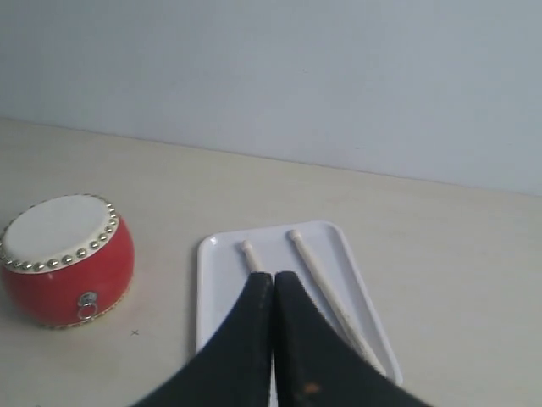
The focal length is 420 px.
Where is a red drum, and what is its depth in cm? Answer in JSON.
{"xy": [66, 250], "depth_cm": 41.9}
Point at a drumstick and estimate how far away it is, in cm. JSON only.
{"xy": [354, 337], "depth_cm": 43.8}
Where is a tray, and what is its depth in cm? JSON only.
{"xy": [223, 270], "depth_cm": 52.5}
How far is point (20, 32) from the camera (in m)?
0.74
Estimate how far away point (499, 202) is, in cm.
61.2
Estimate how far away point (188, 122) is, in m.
0.74
